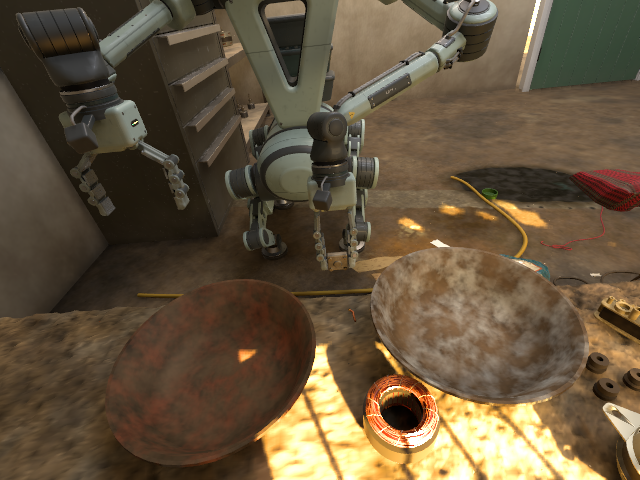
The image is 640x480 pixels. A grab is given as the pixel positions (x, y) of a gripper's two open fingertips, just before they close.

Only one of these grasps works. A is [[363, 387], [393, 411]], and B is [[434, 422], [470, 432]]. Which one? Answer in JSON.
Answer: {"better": "A", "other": "finger_hits_object"}

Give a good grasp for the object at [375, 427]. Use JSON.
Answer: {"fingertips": [[411, 420], [446, 430]]}

